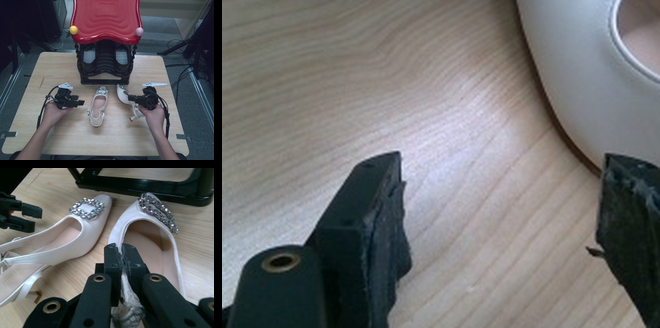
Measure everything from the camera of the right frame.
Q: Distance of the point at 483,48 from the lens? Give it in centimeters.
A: 17cm.
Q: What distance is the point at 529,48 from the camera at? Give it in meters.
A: 0.17m.
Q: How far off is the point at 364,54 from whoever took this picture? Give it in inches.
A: 6in.
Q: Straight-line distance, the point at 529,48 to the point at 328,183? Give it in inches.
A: 4in.
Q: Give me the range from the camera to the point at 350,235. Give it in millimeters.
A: 71mm.
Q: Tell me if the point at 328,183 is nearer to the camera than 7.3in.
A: Yes.
